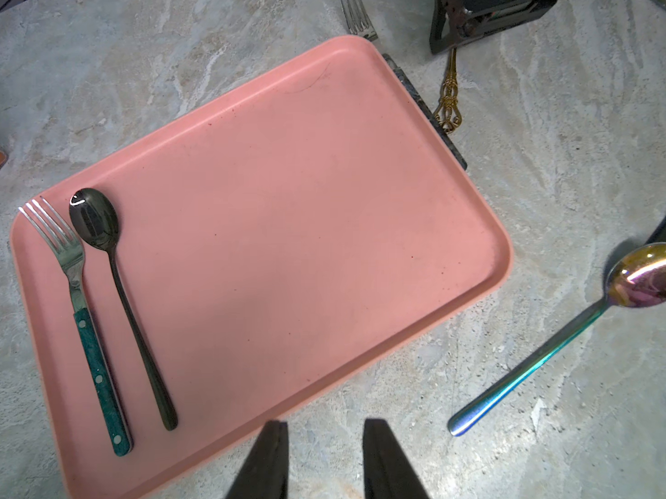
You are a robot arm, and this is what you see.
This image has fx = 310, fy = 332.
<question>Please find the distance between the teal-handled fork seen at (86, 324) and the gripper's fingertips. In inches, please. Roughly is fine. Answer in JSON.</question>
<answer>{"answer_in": 10}</answer>
